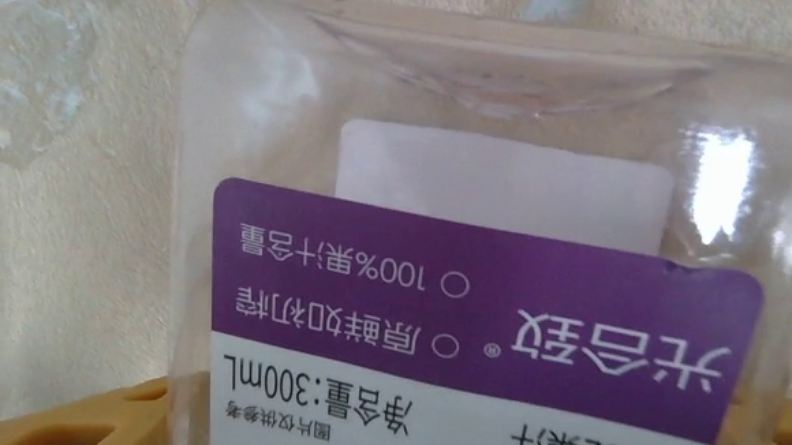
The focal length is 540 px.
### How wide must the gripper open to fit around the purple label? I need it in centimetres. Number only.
1.8

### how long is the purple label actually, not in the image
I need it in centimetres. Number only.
5.9

